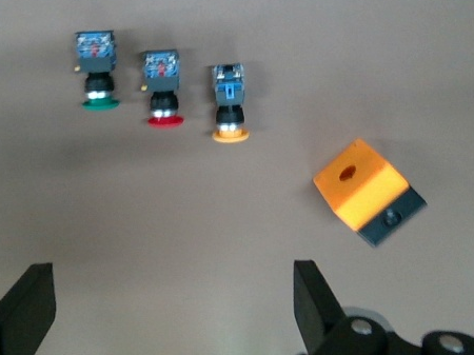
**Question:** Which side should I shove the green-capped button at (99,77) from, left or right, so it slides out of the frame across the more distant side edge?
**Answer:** left

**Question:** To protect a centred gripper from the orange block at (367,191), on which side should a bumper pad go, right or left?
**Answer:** right

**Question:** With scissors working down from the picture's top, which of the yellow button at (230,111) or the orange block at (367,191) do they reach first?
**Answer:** the yellow button

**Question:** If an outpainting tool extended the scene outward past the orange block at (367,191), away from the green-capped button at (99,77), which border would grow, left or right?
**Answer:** right

